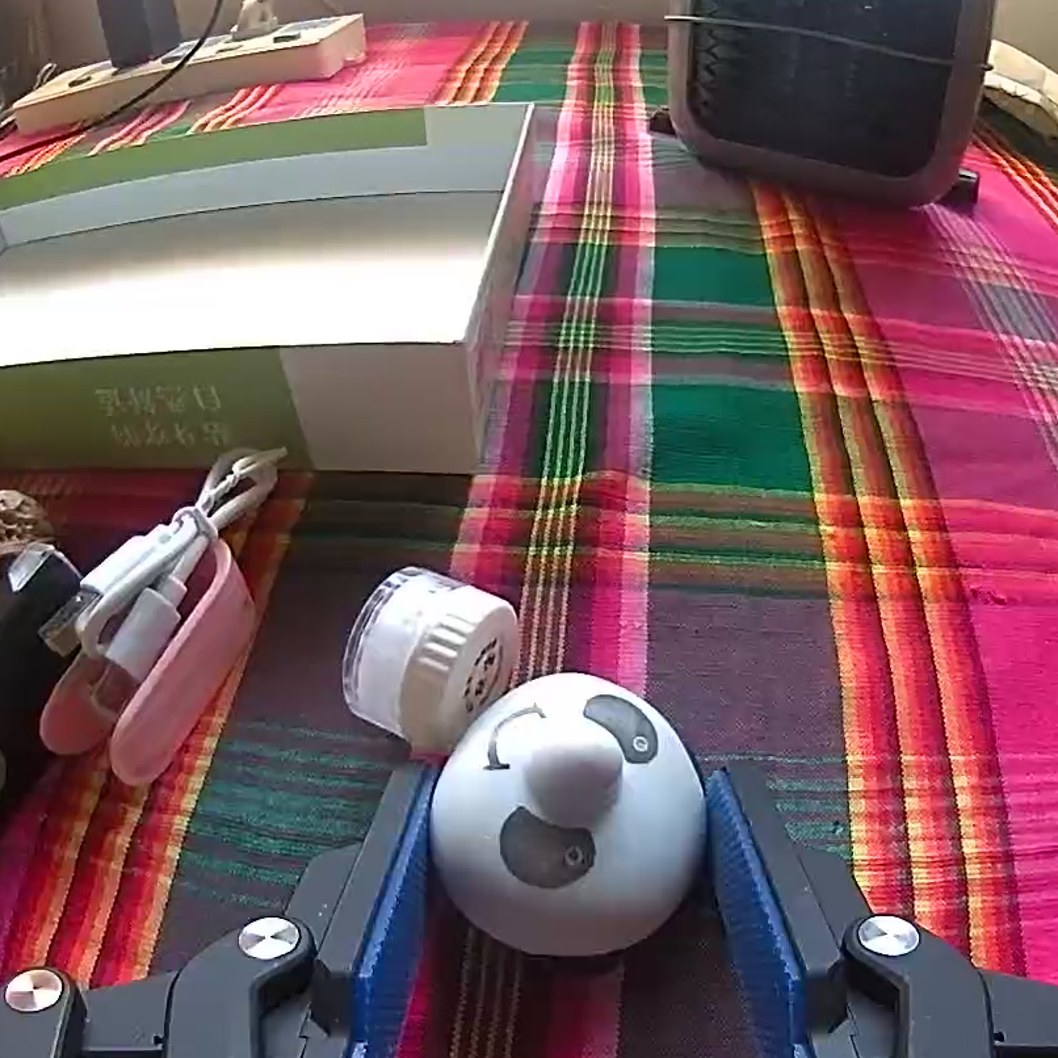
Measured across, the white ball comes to 4 centimeters.
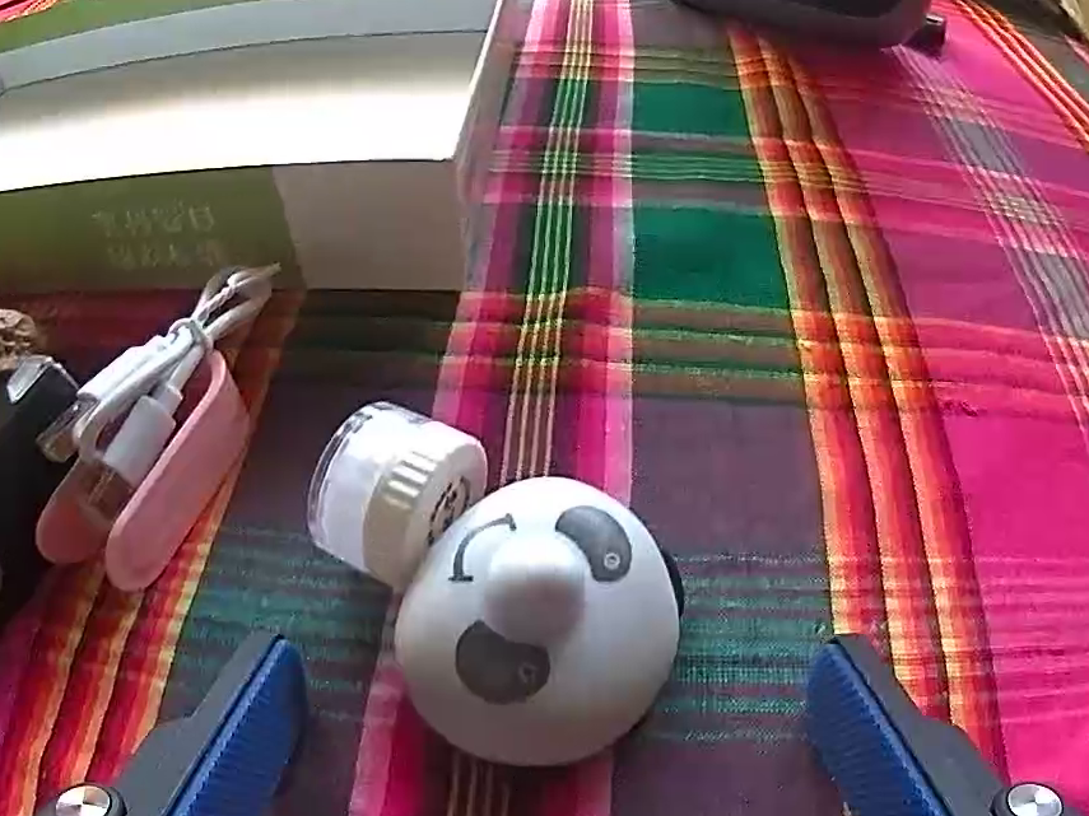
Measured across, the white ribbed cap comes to 2 centimeters.
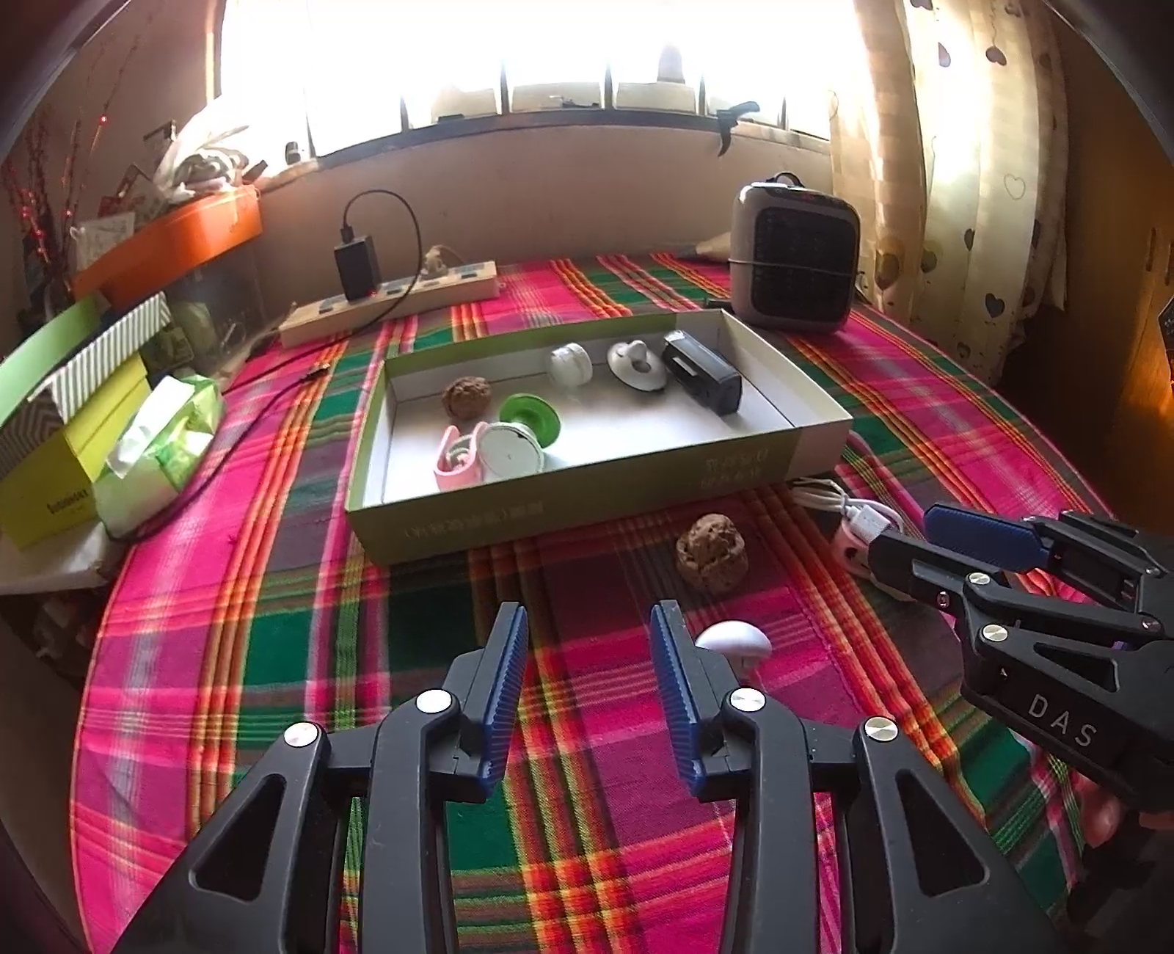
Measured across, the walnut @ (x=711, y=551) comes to 3 centimeters.
